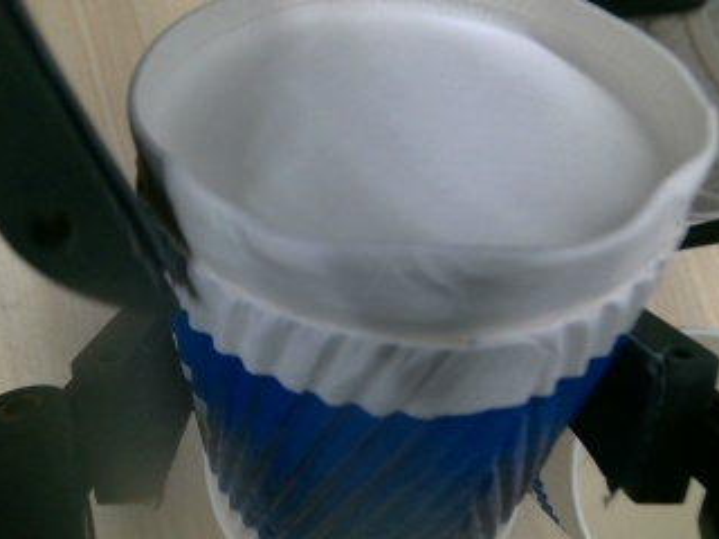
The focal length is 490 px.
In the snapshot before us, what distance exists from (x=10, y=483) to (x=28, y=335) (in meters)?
0.188

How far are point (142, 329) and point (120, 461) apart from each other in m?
0.019

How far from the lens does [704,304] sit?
0.247 meters

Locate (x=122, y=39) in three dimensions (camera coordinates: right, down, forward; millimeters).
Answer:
(-111, -108, 219)

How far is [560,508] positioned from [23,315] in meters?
0.215

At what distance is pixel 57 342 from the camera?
20.0 centimetres

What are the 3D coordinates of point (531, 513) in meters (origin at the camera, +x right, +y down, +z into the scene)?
(0.077, 0.110, 0.225)

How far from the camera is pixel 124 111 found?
21.5cm

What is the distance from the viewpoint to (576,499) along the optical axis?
139mm

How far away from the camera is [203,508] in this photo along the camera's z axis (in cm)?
20.3

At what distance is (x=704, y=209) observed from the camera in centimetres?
13.5

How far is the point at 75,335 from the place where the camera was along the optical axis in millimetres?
201

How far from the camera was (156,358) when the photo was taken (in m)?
0.070

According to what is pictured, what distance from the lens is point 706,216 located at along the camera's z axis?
0.137m

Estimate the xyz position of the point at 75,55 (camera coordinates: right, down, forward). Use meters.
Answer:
(-0.132, -0.100, 0.215)
